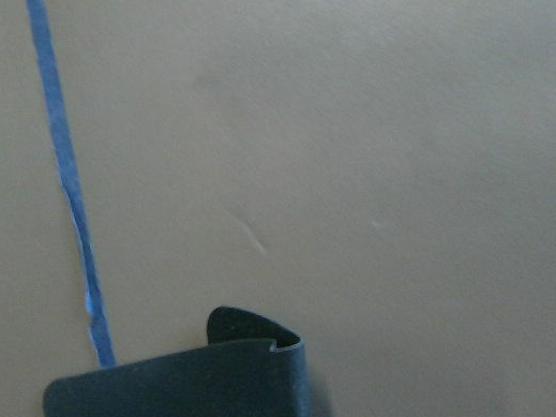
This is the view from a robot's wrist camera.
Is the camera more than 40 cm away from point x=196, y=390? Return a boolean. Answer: False
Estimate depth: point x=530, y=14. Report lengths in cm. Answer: 17.5 cm.
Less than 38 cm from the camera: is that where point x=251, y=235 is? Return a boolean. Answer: True
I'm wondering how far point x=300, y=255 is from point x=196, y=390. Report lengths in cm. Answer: 6.1 cm.
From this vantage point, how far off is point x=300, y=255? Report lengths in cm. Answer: 19.1 cm.
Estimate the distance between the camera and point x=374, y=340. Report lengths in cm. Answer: 18.4 cm.
